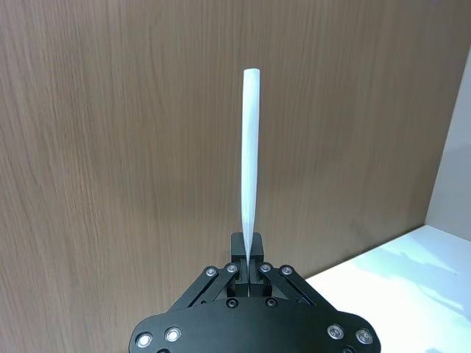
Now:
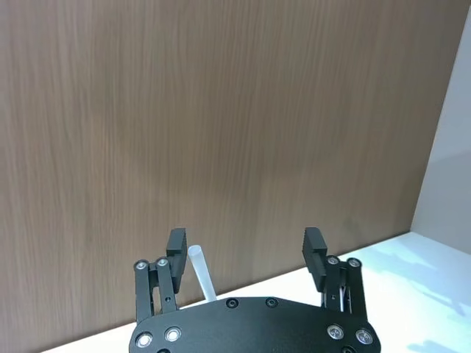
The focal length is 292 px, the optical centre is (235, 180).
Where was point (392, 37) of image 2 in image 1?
[400, 22]
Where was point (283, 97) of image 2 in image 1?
[279, 105]
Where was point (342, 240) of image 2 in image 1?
[348, 242]
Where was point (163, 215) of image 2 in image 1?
[153, 246]
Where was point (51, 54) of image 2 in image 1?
[3, 94]
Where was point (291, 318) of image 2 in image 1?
on the gripper
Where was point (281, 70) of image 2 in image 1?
[275, 76]
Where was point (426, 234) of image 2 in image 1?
[439, 226]
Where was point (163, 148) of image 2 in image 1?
[146, 178]
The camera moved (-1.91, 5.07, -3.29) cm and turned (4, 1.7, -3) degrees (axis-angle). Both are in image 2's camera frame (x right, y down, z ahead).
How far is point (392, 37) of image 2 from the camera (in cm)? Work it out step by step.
In image 1: (400, 22)
Lens distortion: small
With the camera's turn undone = (400, 22) rotated by (-4, -1.7, 3) degrees = (391, 58)
Parallax in y = 58 - 37 = 21 px
Pixels from centre = 58 - 180 = -122 px
Depth = (focal length · move down - pixels from centre · move ahead) / parallax = (292 · 5.07 - (-122) · (-3.29)) / 21 = (1480.44 - 401.38) / 21 = 1079.06 / 21 = 51.4 cm
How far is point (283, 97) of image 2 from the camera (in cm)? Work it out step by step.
In image 1: (279, 105)
Lens distortion: small
With the camera's turn undone = (279, 105) rotated by (-4, -1.7, 3) degrees = (273, 129)
Parallax in y = 129 - 97 = 32 px
Pixels from centre = 129 - 180 = -51 px
Depth = (focal length · move down - pixels from centre · move ahead) / parallax = (292 · 5.07 - (-51) · (-3.29)) / 32 = (1480.44 - 167.79) / 32 = 1312.65 / 32 = 41.0 cm
